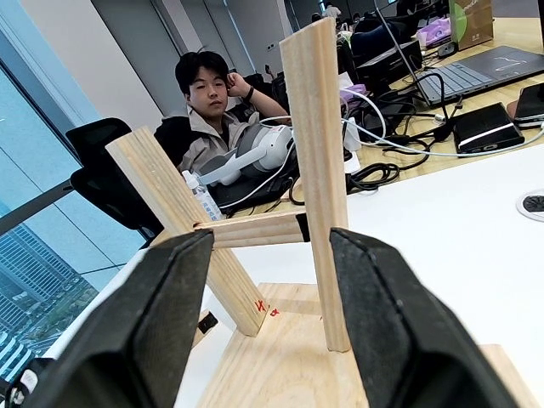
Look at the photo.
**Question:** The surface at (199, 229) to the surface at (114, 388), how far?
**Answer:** 18.5cm

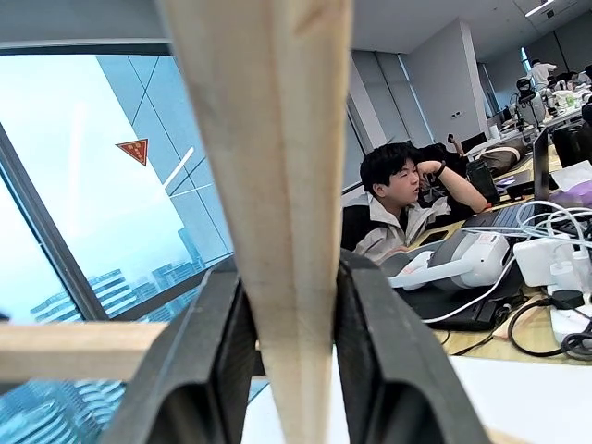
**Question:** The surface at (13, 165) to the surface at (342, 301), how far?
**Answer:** 168.1cm

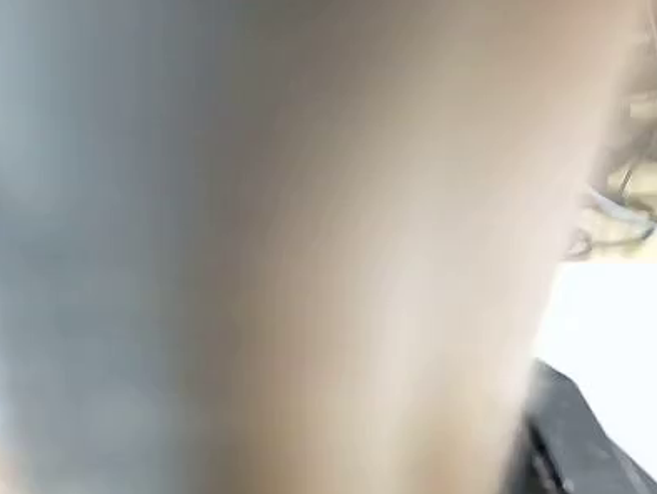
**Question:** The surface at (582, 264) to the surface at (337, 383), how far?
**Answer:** 40.8cm

